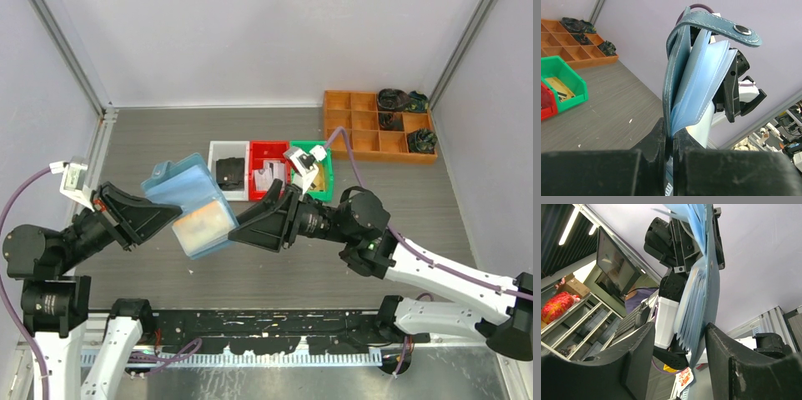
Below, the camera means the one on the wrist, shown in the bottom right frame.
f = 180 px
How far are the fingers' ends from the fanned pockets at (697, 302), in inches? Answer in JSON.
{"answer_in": 1.2}
